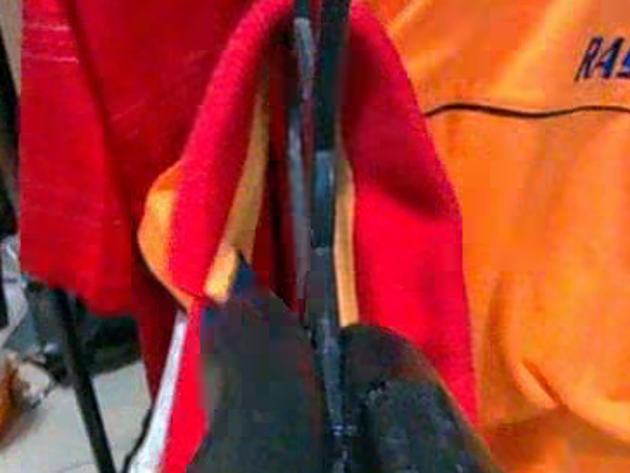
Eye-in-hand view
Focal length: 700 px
Comparing pixel 109,75 with pixel 415,363, the nearer to the camera is pixel 415,363.
The additional distance from the camera to the red shirt at pixel 149,57, beyond pixel 444,403, is 13.4 in.
Pixel 240,61 has a depth from the camera of 4.8 in.
The distance from the camera to pixel 610,142 is 15.4 in.
Taking depth into account, pixel 328,47 and the red shirt at pixel 149,57 are 13.6 in apart.
The estimated depth of pixel 328,47 from the camera is 3.6 in.
